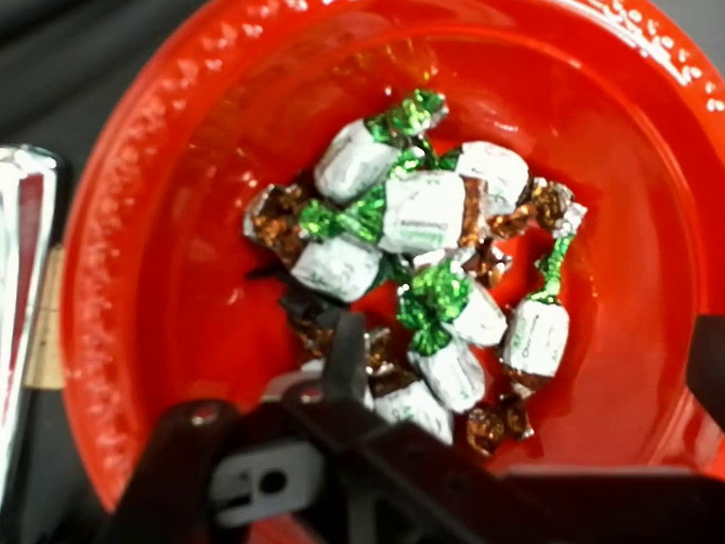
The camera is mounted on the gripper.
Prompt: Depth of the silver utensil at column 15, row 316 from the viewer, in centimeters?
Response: Around 16.0cm.

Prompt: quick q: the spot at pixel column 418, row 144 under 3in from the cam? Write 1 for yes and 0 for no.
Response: 0

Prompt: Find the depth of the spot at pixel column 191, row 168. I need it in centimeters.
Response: Around 12.8cm.

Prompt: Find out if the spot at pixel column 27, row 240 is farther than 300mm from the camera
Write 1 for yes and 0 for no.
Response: 0

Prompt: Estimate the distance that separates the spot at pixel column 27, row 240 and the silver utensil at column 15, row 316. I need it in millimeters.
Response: Around 19mm.

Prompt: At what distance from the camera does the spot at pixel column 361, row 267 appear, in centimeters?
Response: Around 16.3cm.

